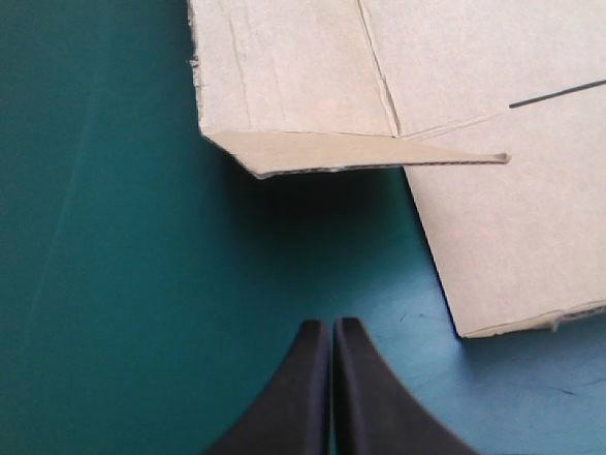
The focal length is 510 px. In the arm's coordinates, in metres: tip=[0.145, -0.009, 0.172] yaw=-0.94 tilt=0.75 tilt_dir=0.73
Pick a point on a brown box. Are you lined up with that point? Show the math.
Brown box: at (537, 217)
Going straight down, the gripper lands at: (353, 387)
Error right in the image ≈ 0.085 m
Error up in the image ≈ 0.068 m
Image right, in the arm's axes = (cos(yaw), sin(yaw)) = (cos(-0.94), sin(-0.94)) = (0.590, -0.808)
Image up, in the arm's axes = (-sin(yaw), cos(yaw)) = (0.808, 0.590)
Move = error right · image right + error up · image up = 0.085 · (0.590, -0.808) + 0.068 · (0.808, 0.590) = (0.105, -0.029) m
Goal = tip + move = (0.145, -0.009) + (0.105, -0.029) = (0.250, -0.038) m
Distance to move = √(0.105² + (-0.029)²) = 0.109 m
Lined up (within 0.02 m)? 0.109 ≥ 0.02, so no
